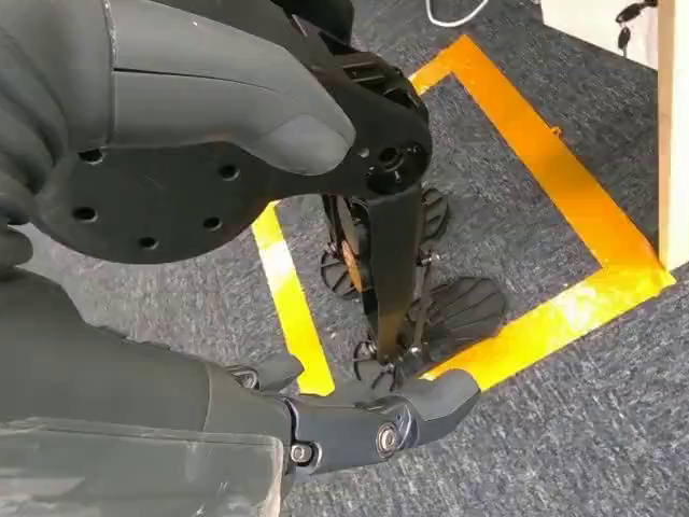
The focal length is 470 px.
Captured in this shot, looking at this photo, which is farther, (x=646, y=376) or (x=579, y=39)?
(x=579, y=39)

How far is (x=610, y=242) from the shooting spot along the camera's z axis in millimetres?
580

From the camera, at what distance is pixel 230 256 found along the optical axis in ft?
2.980

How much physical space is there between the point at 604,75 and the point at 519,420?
20.02 inches

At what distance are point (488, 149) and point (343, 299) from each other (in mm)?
328

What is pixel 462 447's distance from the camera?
1.881 feet

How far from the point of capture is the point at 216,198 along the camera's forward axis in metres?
0.219

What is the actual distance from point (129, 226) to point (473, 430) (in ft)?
1.640

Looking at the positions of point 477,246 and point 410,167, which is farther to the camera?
point 477,246

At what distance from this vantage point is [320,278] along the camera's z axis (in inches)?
31.08

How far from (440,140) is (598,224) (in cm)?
28.6

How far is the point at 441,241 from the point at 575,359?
24.6cm

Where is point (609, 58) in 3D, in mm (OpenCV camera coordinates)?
(394, -297, 680)

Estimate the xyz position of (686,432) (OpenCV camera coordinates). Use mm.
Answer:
(357, 181, 473)

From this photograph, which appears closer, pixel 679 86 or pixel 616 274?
pixel 679 86

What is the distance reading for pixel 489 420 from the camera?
22.45 inches

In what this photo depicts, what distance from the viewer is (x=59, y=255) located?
1.223m

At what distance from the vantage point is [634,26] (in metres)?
0.614

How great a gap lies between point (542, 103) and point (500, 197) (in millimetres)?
166

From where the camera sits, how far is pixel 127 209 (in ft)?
0.676

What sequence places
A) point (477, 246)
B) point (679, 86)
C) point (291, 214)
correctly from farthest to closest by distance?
point (291, 214)
point (477, 246)
point (679, 86)

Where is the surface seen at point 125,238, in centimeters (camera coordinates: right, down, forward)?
(-10.2, -0.9, 21.8)

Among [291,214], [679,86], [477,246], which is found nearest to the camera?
[679,86]
